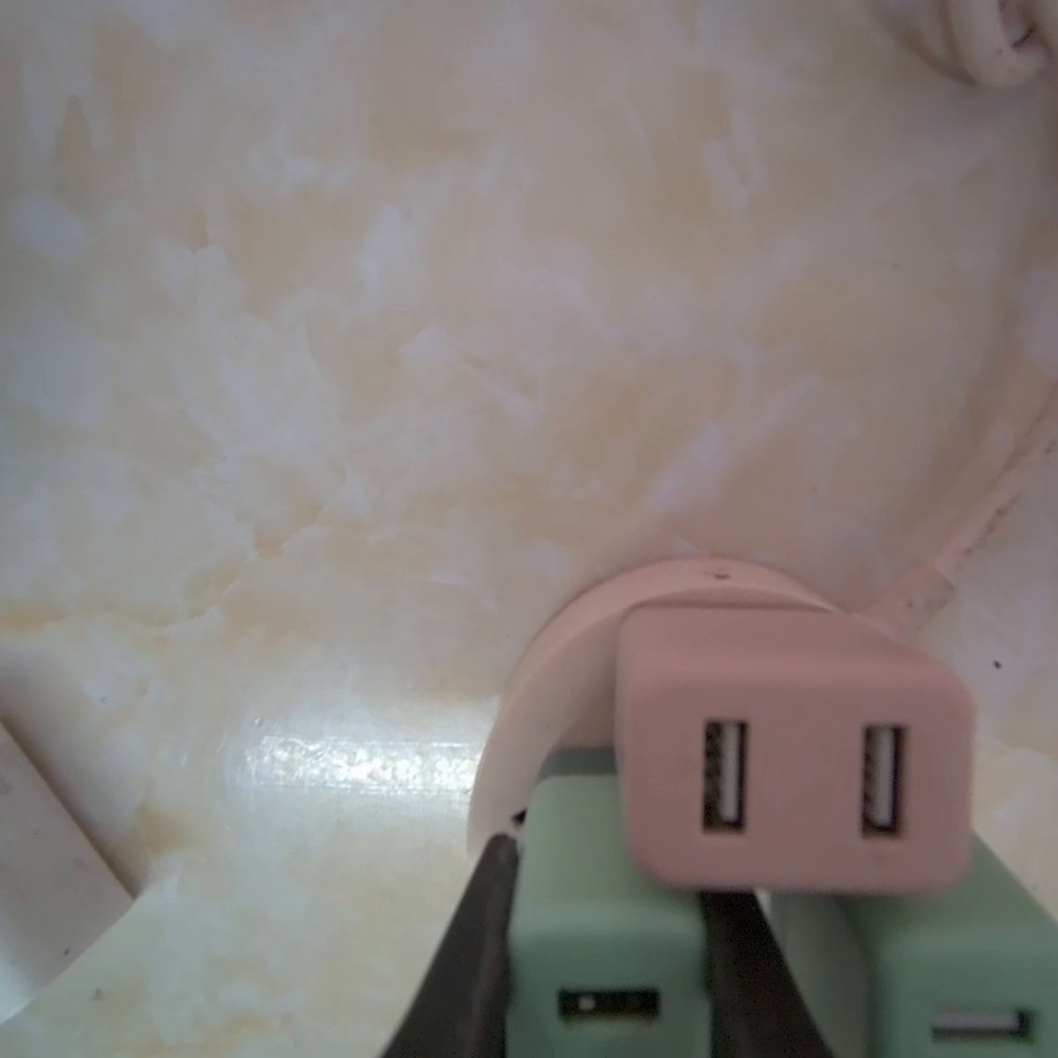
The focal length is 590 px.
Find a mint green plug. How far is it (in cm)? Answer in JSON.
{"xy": [603, 935], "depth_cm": 7.3}
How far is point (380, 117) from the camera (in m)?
0.13
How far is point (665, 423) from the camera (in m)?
0.14
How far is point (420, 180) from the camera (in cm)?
13.0
